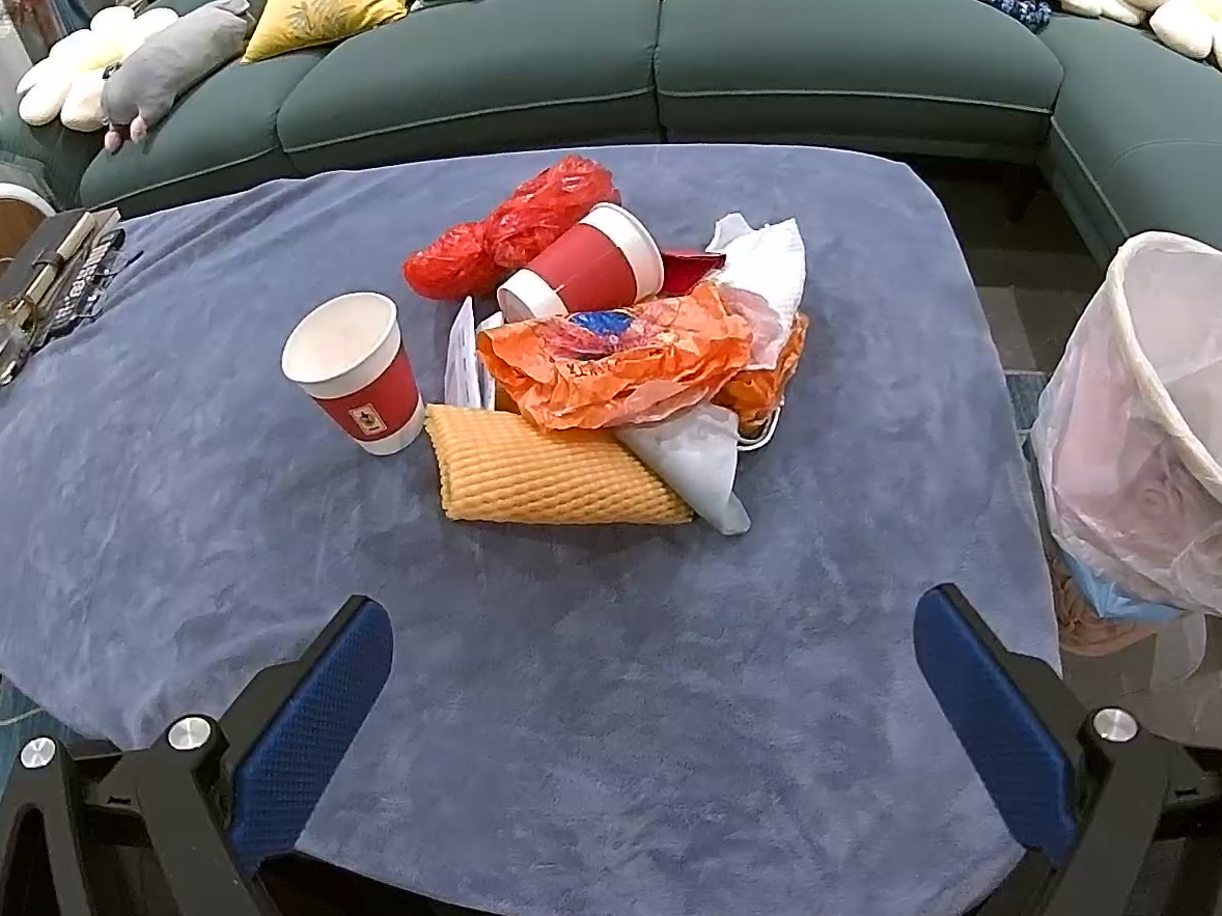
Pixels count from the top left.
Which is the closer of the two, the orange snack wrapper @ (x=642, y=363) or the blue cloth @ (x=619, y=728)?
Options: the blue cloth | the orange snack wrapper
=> the blue cloth
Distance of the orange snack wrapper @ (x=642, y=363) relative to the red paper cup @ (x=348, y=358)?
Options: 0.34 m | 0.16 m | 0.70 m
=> 0.16 m
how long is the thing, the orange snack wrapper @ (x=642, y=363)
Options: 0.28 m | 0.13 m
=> 0.13 m
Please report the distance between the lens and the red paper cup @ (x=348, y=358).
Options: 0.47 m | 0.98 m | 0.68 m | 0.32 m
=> 0.32 m
